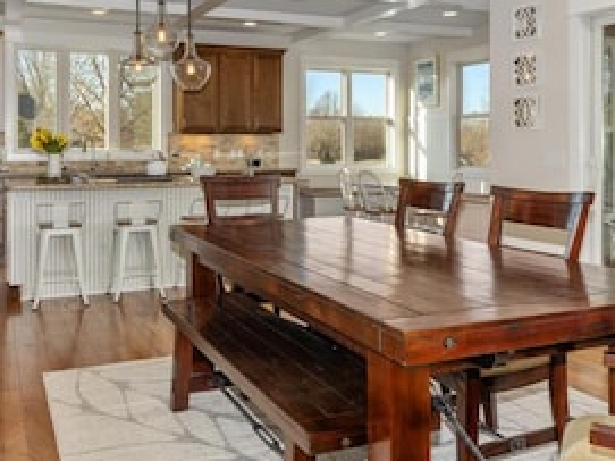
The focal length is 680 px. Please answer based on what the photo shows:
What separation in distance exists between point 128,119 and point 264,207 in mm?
4740

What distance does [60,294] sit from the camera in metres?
5.31

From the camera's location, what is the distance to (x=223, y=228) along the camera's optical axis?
3145 mm

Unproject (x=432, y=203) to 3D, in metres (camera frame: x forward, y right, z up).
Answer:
(3.14, 0.56, 0.14)

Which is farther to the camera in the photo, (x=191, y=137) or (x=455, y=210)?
(x=191, y=137)

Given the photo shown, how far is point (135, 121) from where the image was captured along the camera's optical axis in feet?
26.2

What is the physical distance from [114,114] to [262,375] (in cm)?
634

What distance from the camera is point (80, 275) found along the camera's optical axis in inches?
201

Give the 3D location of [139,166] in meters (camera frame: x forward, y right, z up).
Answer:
(7.85, -1.98, 0.76)

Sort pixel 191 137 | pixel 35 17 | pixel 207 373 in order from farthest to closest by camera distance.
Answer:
1. pixel 191 137
2. pixel 35 17
3. pixel 207 373

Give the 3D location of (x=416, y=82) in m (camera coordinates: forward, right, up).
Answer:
(9.29, 1.47, 2.05)

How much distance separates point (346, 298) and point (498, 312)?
368 millimetres

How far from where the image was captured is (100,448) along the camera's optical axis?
2718mm

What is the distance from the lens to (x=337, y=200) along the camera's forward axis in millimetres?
9113

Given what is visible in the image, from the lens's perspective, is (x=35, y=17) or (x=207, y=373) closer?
(x=207, y=373)

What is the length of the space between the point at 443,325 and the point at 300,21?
638 centimetres

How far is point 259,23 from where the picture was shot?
7585mm

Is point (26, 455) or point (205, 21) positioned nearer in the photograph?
point (26, 455)

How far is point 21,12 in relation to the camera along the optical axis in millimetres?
6276

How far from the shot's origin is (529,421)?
3.08m

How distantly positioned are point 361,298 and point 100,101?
6744 mm

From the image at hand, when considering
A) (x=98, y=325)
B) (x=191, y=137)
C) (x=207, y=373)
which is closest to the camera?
(x=207, y=373)

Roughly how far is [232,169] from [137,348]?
4.69 meters
